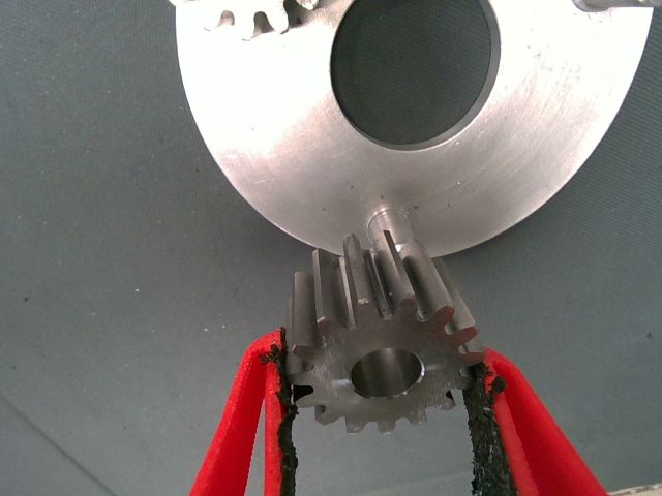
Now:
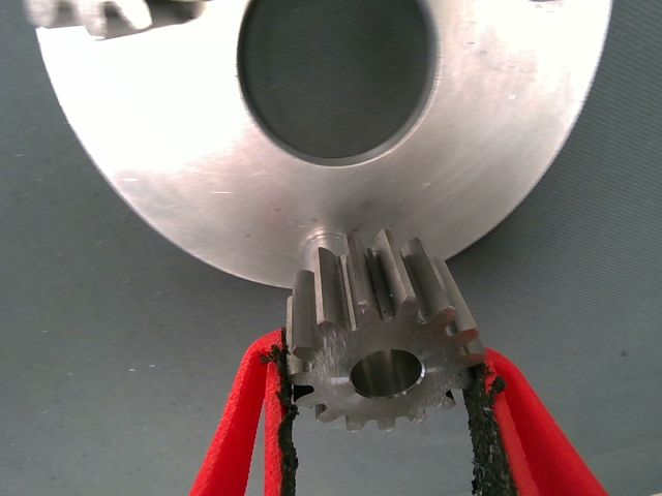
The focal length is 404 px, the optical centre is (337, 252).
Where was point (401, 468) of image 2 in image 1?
[435, 438]
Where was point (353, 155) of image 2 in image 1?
[418, 142]
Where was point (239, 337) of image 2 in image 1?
hidden
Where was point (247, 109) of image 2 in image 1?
[334, 99]
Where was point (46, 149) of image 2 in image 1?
[161, 130]
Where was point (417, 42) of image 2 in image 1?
[480, 46]
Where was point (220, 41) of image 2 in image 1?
[320, 42]
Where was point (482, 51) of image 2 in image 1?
[537, 54]
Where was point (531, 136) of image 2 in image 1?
[575, 129]
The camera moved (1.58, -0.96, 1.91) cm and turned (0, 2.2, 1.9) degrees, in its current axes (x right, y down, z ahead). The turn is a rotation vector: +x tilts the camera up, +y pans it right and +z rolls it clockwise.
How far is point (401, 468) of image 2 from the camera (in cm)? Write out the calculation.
Match in image 1: (435, 438)
Lens distortion: small
Corrected for the turn = (435, 438) rotated by (0, -2.2, -1.9) degrees = (425, 433)
Disparity in y = 433 - 468 = -35 px
Pixels from centre = 433 - 252 = 181 px
Depth = (focal length * move down - pixels from centre * move ahead) / disparity = (404 * (-0.96) - 181 * 1.91) / (-35) = (-387.84 - 345.71) / (-35) = -733.55 / (-35) = 21.0 cm
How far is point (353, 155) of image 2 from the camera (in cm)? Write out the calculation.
Match in image 1: (418, 142)
Lens distortion: small
Corrected for the turn = (418, 142) rotated by (0, -2.2, -1.9) degrees = (398, 140)
Disparity in x = 398 - 353 = 45 px
Pixels from centre = 398 - 337 = 61 px
Depth = (focal length * move right - pixels from centre * move ahead) / disparity = (404 * 1.58 - 61 * 1.91) / 45 = (638.32 - 116.51) / 45 = 521.81 / 45 = 11.6 cm
